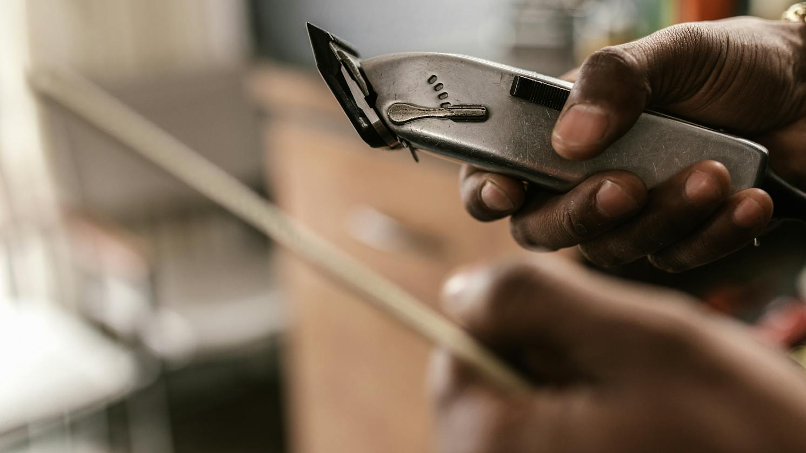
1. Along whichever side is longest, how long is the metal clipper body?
Around 13.9 centimeters.
